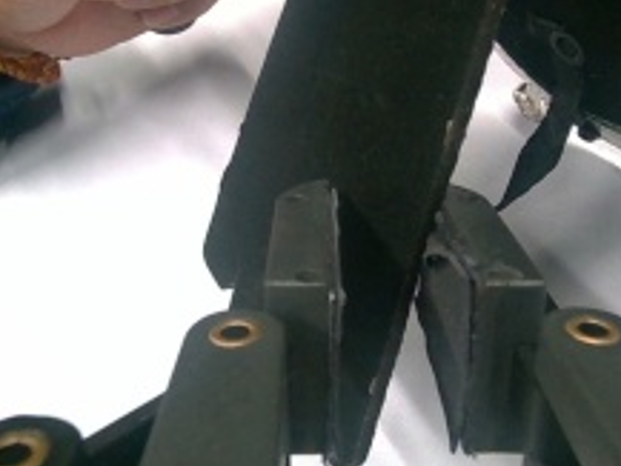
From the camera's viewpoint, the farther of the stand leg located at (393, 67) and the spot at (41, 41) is the spot at (41, 41).
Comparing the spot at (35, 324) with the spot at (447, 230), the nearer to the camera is the spot at (447, 230).
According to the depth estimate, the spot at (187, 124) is 0.25 metres from the camera.
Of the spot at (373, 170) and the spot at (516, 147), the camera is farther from the spot at (516, 147).
